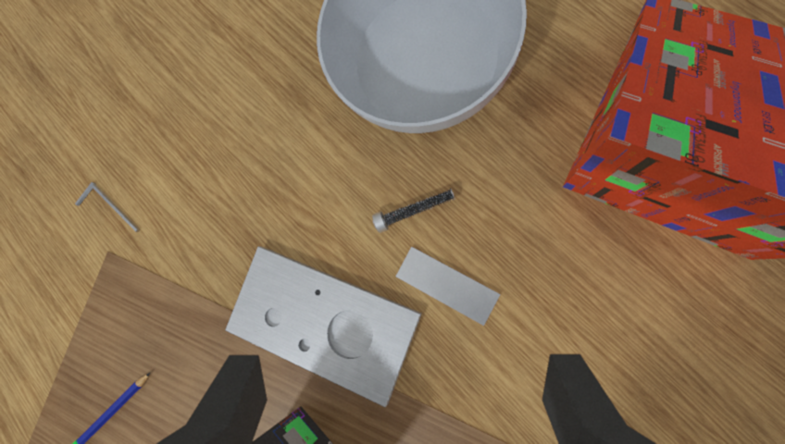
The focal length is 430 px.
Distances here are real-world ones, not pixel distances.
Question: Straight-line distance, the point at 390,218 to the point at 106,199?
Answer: 26.4 centimeters

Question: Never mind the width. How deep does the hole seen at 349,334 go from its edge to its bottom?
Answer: 0.6 centimeters

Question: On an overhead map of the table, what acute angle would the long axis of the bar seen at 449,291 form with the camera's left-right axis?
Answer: 29 deg

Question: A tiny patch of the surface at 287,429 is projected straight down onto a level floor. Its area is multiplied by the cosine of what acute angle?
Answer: 90 deg

